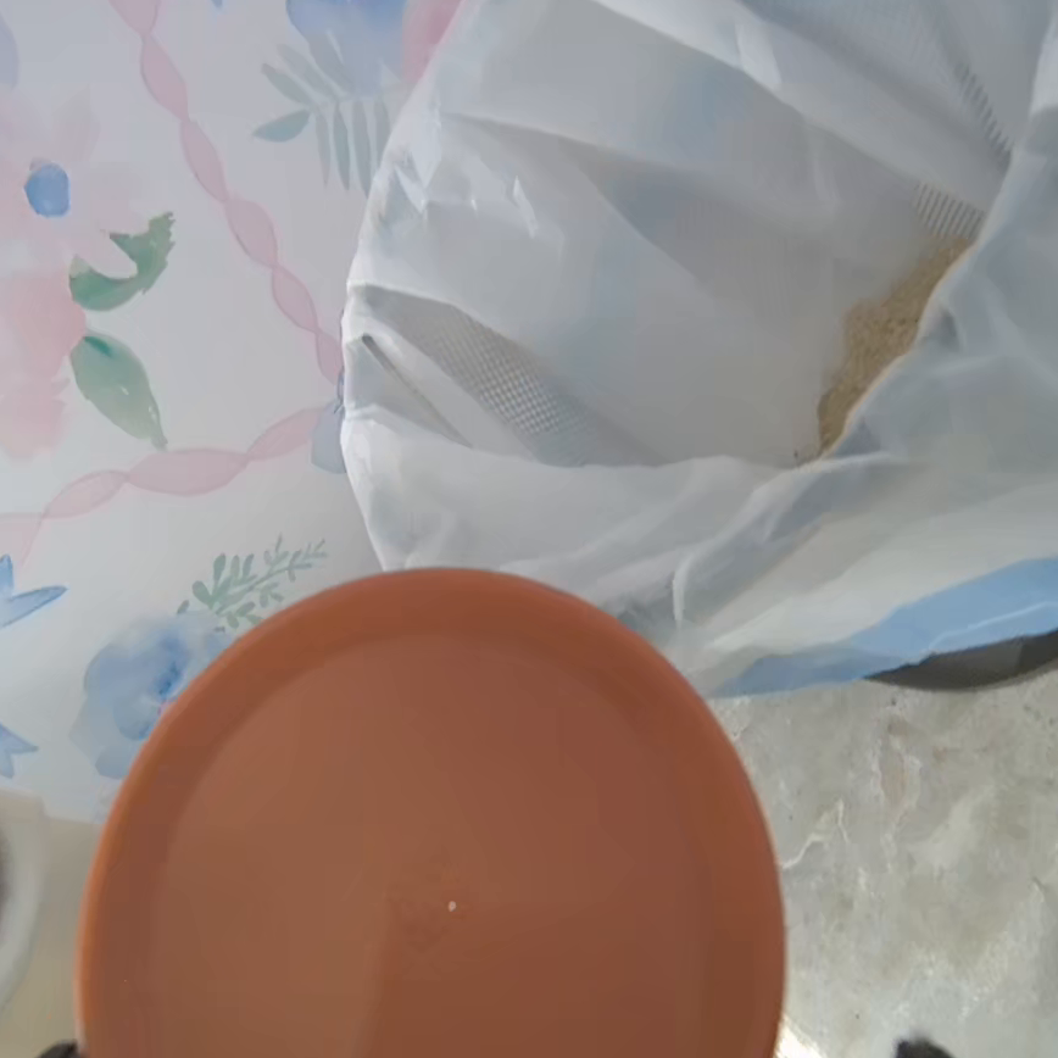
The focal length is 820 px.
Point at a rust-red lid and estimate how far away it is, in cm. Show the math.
Pixel: (432, 931)
Opposite edges: (78, 960), (783, 960)
Apparent size = 783 - 78 = 705 px
Real size ≈ 7.4 cm
Depth = focal length · real size / apparent size = 820 · 7.4 / 705 = 8.6 cm
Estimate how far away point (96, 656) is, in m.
0.663
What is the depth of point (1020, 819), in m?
0.355
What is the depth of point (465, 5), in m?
0.284
